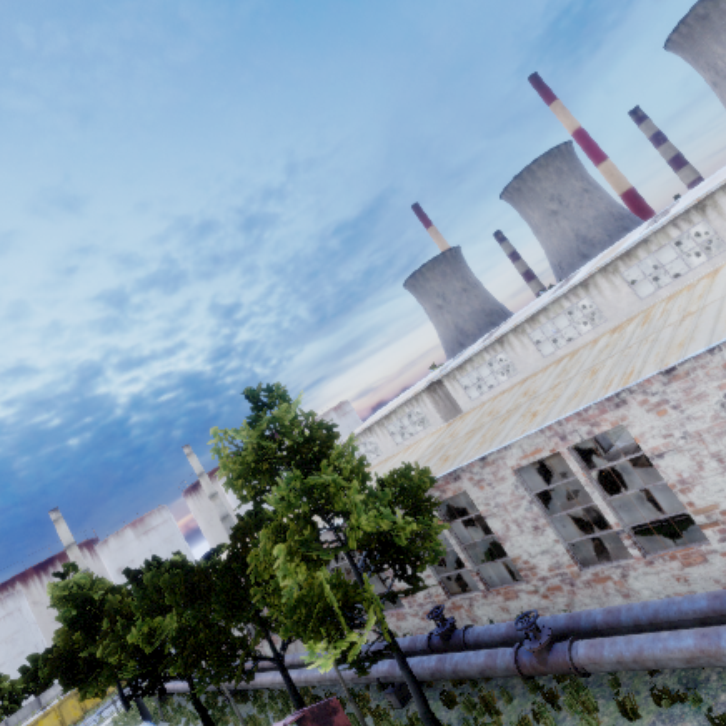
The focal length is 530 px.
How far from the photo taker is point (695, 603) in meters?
10.7

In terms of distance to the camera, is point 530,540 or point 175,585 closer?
point 530,540

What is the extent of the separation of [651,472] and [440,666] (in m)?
11.7

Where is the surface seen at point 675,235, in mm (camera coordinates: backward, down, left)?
(-29834, -7397, -17987)

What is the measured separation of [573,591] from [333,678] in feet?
30.1

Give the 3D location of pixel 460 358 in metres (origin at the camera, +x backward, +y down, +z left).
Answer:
(-45.49, -0.52, -8.33)

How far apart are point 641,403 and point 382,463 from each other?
17.1 m

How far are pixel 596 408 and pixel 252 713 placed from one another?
21.7 meters

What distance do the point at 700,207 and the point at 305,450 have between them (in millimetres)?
27105

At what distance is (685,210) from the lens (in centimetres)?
2903

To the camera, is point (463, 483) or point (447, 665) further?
point (463, 483)

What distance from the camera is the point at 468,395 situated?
44385 mm

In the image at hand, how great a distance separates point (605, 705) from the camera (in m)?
11.9

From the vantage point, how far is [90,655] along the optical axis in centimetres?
3242

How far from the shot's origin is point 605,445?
89.6ft

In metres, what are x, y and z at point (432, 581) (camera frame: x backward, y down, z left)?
(-19.56, 7.58, -2.44)

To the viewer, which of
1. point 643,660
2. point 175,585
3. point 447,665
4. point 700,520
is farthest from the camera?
point 175,585

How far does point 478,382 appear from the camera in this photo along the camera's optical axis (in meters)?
43.2

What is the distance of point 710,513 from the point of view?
12.1 m

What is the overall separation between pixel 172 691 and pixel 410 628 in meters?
21.7

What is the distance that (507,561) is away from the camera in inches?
730

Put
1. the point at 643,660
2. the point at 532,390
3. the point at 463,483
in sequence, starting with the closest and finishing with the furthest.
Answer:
the point at 643,660, the point at 463,483, the point at 532,390

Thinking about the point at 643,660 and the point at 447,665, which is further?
the point at 447,665
